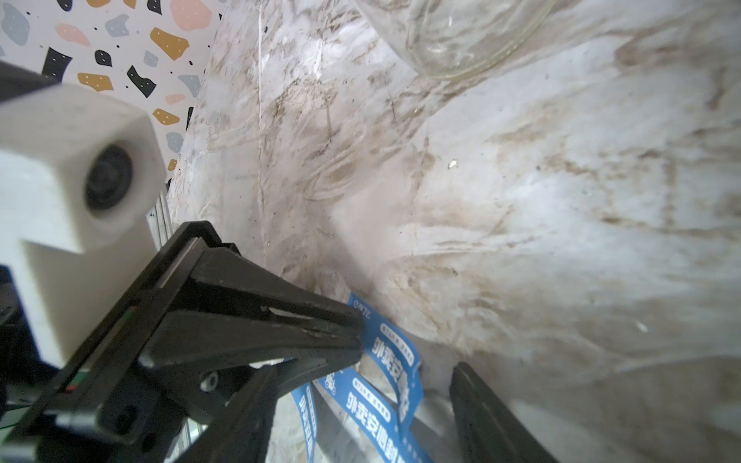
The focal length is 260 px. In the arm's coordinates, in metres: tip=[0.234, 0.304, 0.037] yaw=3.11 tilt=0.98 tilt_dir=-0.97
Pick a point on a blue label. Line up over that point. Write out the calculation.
Blue label: pixel (389, 348)
Going straight down, the gripper lands at: (400, 368)
Error right in the image ≈ -0.006 m
Error up in the image ≈ 0.007 m
Image right, in the arm's axes = (cos(yaw), sin(yaw)) = (cos(3.11), sin(3.11)) = (-1.000, 0.032)
Image up, in the arm's axes = (-sin(yaw), cos(yaw)) = (-0.032, -1.000)
Move = error right * image right + error up * image up = -0.006 * (-1.000, 0.032) + 0.007 * (-0.032, -1.000) = (0.006, -0.007) m
Goal = tip + move = (0.234, 0.304) + (0.006, -0.007) = (0.240, 0.297) m
Distance to move = sqrt(0.006^2 + (-0.007)^2) = 0.009 m
Lined up before the move (within 0.02 m)? 0.009 < 0.02, so yes
